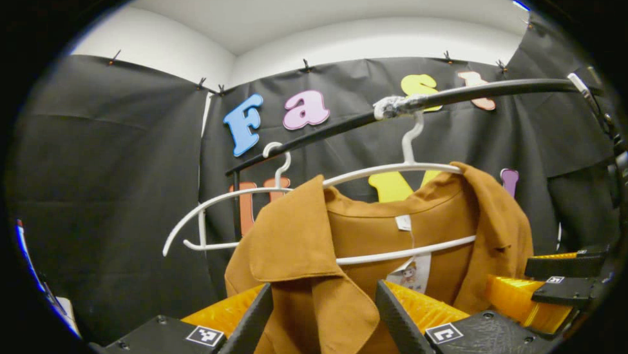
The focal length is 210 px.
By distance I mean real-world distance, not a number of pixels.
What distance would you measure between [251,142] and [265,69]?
121.7cm

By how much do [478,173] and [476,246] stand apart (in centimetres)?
8.4

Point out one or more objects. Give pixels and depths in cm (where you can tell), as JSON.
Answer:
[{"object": "white hanger", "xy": [391, 169]}, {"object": "black rail", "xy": [480, 91], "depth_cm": 13.0}, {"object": "brown collared shirt", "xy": [378, 224], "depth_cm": 17.6}]

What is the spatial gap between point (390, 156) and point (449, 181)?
1.855 feet

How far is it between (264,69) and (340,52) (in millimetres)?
711

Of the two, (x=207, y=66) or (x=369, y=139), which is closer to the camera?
(x=369, y=139)

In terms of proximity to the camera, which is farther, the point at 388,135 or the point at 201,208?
the point at 388,135

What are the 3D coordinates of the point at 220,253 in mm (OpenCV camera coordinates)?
(-457, 398, 863)

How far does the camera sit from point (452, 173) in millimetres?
181

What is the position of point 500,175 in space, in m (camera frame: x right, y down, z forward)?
(0.677, -0.031, 0.528)

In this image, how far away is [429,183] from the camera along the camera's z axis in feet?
0.650

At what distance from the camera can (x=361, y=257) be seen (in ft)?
0.542

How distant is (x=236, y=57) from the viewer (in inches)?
75.80

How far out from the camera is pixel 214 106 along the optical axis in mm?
1049

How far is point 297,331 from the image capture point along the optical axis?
0.447ft

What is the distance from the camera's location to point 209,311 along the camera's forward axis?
0.079 m

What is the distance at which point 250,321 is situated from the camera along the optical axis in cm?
8.1

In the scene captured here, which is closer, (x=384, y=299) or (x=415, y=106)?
(x=384, y=299)
